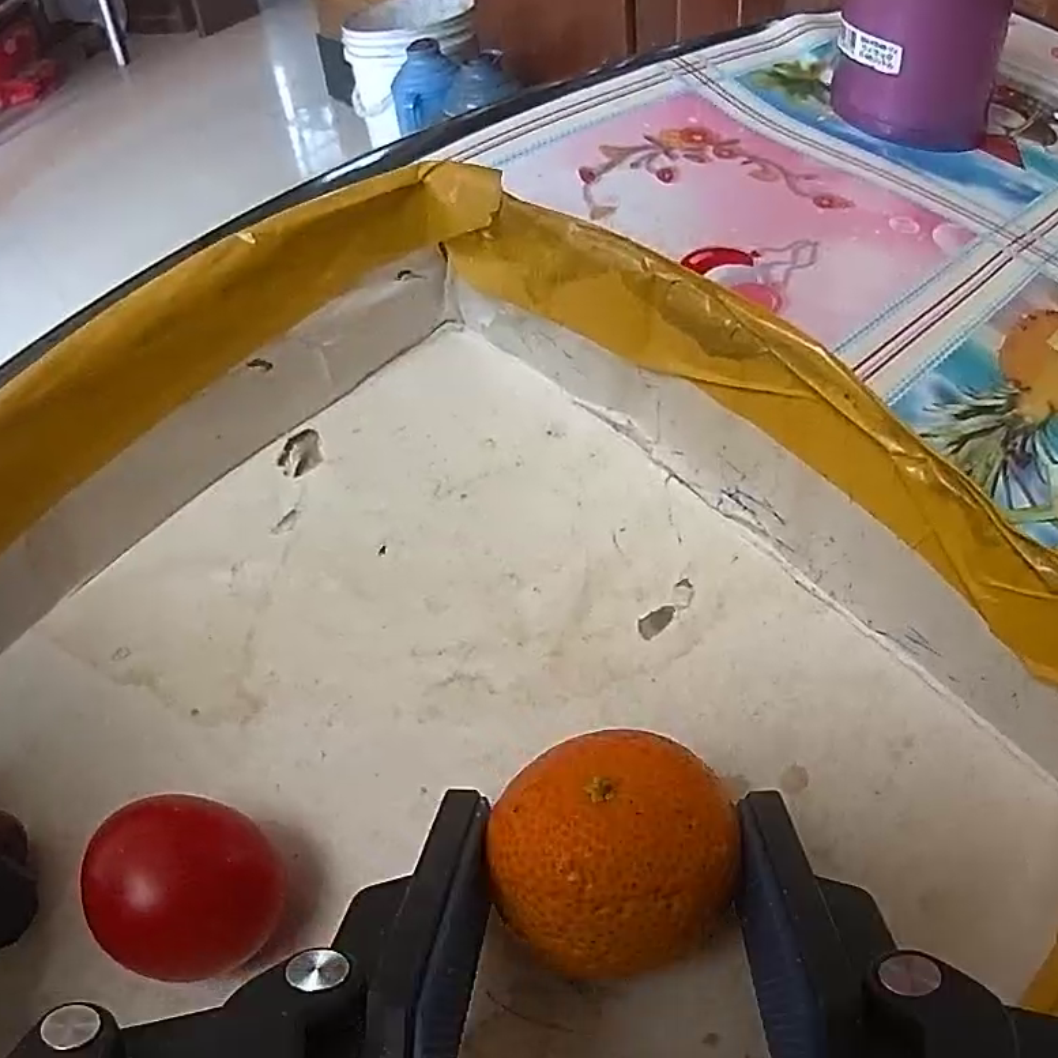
Prompt: Turn the image a quarter turn counterclockwise. Which of the orange near <612, 840> or the purple tumbler near <922, 78> would then be further right?
Response: the orange

Prompt: Sliding the orange near <612, 840> toward the purple tumbler near <922, 78>? Push it left or right, as the camera sees it?
Response: right

Prompt: From the viewpoint of someone standing in front of the camera but facing toward the lens, on which side, right or left, does the orange near <612, 840> sit relative to the purple tumbler near <922, 78>?
Response: right

Prompt: Viewed upside down, would the purple tumbler near <922, 78> look higher in the photo than the orange near <612, 840>?
Response: no

